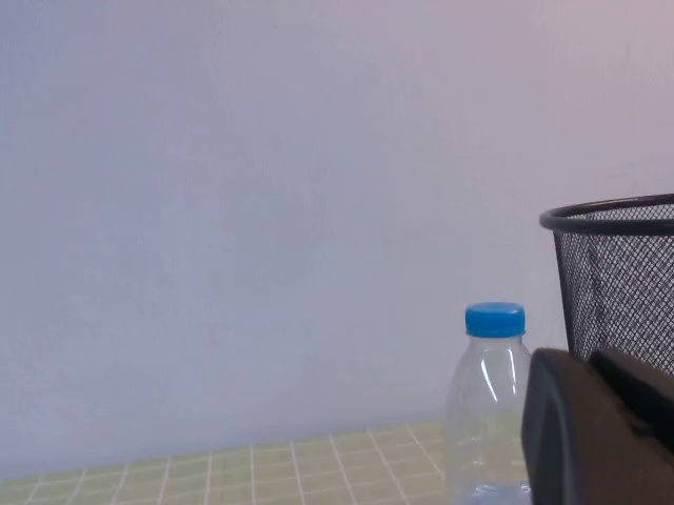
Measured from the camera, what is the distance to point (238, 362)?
776 mm

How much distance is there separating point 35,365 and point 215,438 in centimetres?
22.7

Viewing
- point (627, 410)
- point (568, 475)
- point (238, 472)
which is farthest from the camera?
point (238, 472)

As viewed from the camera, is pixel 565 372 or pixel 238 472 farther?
pixel 238 472

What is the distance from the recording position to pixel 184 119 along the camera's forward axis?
2.394 ft

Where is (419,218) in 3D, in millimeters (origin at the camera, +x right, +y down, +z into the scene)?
(107, -53, 784)

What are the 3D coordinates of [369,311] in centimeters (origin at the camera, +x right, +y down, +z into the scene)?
(4.5, 6.3, 79.1)

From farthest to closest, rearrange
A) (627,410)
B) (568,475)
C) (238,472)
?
(238,472) → (627,410) → (568,475)

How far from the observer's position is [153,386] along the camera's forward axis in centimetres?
76.6

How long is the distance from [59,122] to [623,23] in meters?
0.679

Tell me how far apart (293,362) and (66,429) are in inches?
10.91

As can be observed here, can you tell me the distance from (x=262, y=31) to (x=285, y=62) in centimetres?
4.3

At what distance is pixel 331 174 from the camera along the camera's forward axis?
29.95 inches

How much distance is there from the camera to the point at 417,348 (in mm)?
807

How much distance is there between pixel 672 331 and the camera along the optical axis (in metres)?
0.354

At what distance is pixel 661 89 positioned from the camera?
0.802 m

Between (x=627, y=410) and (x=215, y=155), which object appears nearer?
(x=627, y=410)

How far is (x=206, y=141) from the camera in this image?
0.736m

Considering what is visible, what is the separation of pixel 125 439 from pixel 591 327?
0.577m

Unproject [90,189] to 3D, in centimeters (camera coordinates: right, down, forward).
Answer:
(-27.5, -8.1, 72.6)

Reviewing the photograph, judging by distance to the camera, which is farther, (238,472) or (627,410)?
(238,472)

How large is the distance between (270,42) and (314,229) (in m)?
0.221

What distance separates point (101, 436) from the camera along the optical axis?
2.510ft
